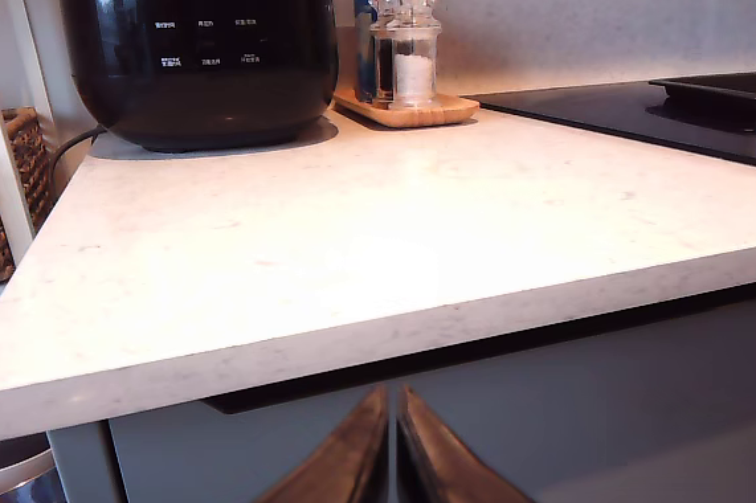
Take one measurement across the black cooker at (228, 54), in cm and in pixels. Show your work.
True size ≈ 23.2 cm
Endpoints: (69, 54), (338, 54)
Size in pixels = 338 - 69 = 269 px
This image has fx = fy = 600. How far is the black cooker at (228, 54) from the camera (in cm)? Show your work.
Depth = focal length · true size / size in pixels = 600 · 23.2 / 269 = 51.7 cm
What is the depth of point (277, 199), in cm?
38.9
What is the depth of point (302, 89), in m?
0.544
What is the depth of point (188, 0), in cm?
47.9
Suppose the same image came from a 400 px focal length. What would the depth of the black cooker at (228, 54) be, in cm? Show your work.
Depth = focal length · true size / size in pixels = 400 · 23.2 / 269 = 34.5 cm
